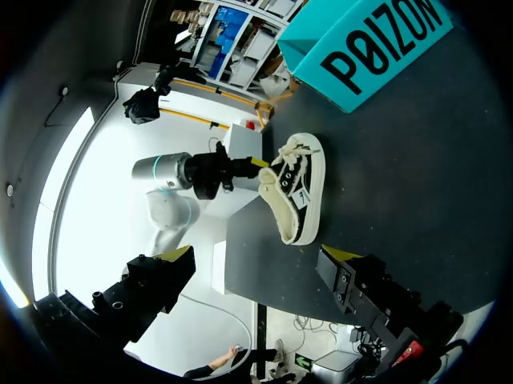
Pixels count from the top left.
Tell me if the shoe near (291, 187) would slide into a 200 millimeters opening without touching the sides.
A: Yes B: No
A
